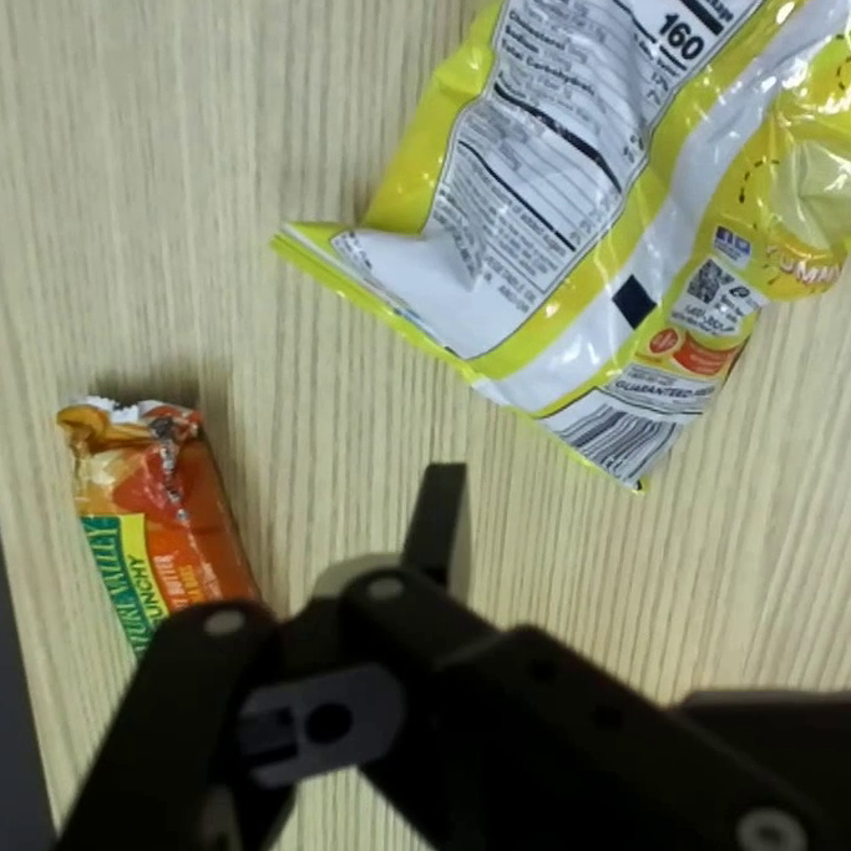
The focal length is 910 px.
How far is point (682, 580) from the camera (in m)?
0.313
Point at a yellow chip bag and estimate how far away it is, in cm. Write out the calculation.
Position in the image: (693, 107)
Edge pixels: (489, 6), (766, 303)
Size in the image = √((766 - 489)² + (303 - 6)²) = 406 px
Real size ≈ 9.6 cm
Depth = focal length × real size / size in the image = 910 × 9.6 / 406 = 21.5 cm
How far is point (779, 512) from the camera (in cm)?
30.0
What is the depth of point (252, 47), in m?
0.245
